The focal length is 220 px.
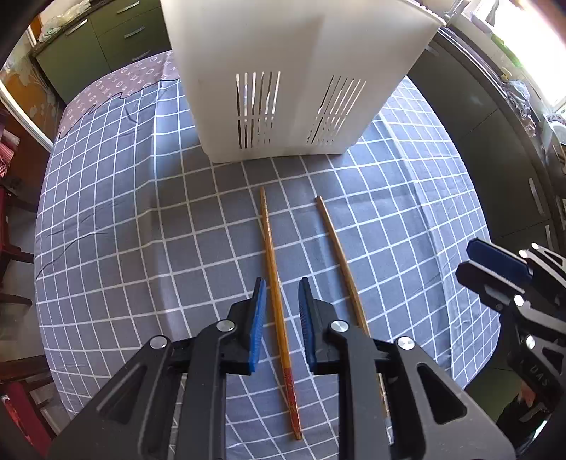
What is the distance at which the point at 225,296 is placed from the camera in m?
0.154

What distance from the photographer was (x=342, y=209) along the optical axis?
0.183m

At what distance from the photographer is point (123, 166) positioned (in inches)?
6.60

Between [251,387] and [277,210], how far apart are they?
0.477ft

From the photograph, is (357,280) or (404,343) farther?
(357,280)

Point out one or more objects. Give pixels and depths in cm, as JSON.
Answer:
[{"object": "white slotted utensil holder", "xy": [283, 71], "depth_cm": 9.1}, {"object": "worktop", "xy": [106, 219], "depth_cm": 15.4}, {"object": "plain chopstick", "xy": [340, 255], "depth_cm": 17.0}]

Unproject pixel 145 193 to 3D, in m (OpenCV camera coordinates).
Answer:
(-0.119, -0.034, 0.164)

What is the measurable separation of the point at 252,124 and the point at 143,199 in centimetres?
11.4

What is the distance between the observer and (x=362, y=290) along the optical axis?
0.550ft

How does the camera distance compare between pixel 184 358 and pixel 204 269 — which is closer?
pixel 184 358

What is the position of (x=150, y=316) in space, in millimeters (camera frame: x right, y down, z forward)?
(-104, 68, 141)

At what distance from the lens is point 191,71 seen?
7.9 centimetres

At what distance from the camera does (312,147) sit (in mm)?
176

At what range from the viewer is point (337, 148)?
0.600 feet

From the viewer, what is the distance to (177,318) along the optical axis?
0.473 feet

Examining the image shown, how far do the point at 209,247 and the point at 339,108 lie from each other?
139 mm

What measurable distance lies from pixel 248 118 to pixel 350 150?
11.8 centimetres

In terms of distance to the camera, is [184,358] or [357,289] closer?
[184,358]
